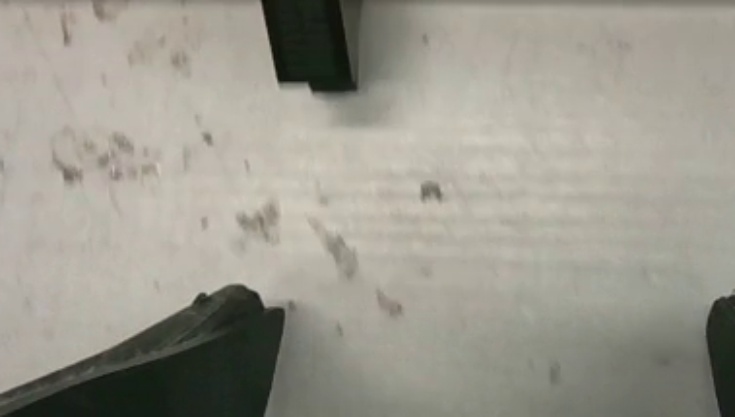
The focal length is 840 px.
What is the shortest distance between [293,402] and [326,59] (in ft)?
0.210

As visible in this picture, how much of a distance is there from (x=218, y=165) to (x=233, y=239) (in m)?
0.015

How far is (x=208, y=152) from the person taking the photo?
6.73 inches

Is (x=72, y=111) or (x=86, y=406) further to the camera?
(x=72, y=111)

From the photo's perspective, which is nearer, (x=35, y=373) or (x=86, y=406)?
(x=86, y=406)

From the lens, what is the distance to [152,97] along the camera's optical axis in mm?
175

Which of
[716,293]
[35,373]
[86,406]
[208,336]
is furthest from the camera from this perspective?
[35,373]

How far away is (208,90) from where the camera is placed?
0.173 m

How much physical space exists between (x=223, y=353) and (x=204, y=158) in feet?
0.176

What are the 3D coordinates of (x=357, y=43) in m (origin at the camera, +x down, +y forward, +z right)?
(-0.030, 0.154, -0.001)

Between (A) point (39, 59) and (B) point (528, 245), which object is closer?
(B) point (528, 245)

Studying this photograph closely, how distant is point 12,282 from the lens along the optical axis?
0.176 m

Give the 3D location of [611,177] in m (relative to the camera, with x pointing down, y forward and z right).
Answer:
(-0.006, 0.154, 0.046)

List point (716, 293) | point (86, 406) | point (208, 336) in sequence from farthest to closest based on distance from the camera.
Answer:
point (716, 293) → point (208, 336) → point (86, 406)

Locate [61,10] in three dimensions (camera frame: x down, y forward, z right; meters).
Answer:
(-0.040, 0.182, -0.061)

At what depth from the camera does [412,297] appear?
15.9 cm

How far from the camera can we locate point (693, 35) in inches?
6.04

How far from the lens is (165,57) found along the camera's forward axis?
17.5cm

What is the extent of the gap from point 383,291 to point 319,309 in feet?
0.041

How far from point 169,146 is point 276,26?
0.140 ft

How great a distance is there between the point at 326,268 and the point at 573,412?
0.053 metres

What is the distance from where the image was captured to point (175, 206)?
17.1 centimetres

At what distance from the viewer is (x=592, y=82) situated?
0.157 meters
